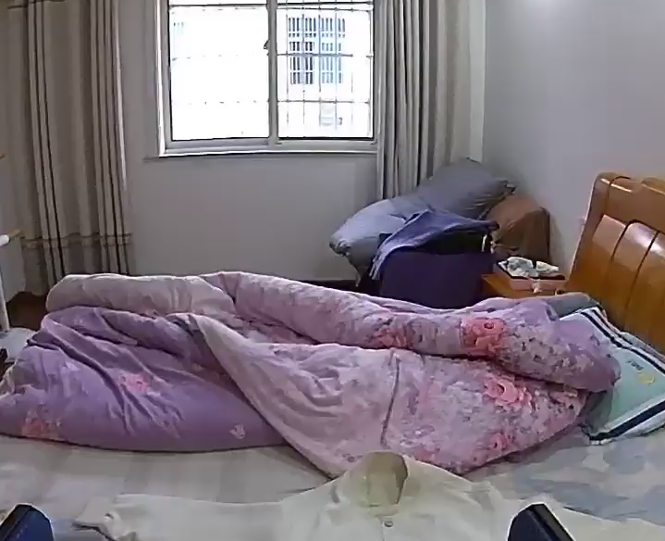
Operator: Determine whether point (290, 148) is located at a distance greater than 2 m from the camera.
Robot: yes
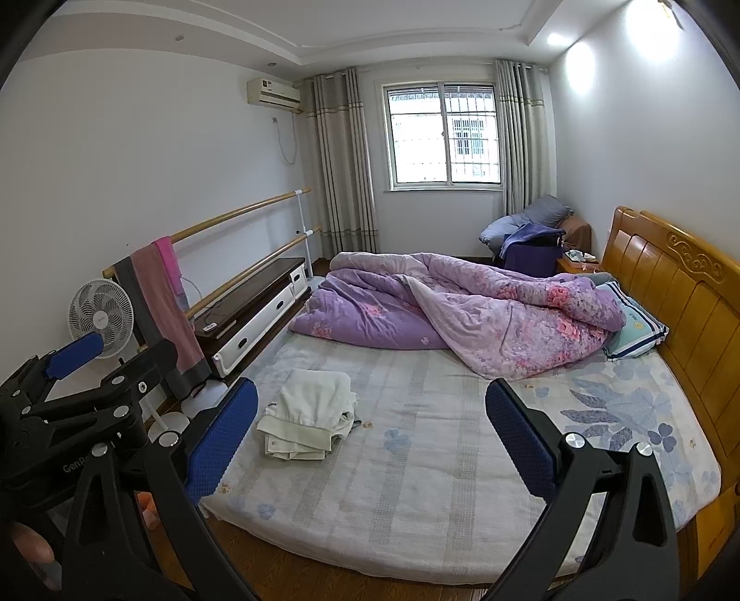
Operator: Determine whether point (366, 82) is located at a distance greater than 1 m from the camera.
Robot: yes
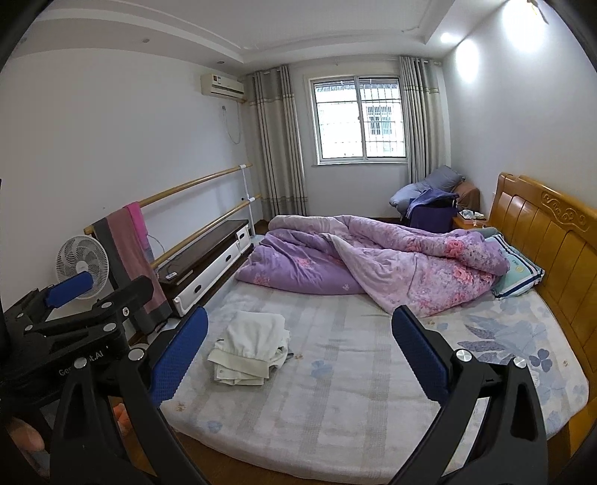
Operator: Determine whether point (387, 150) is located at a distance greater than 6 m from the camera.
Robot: no
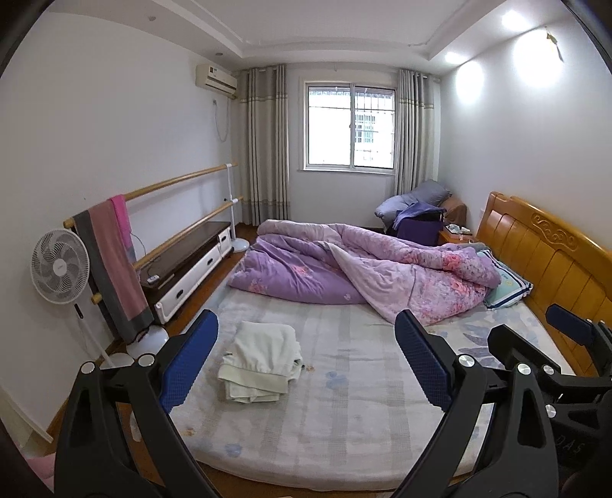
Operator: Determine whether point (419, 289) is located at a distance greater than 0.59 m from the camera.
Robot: yes
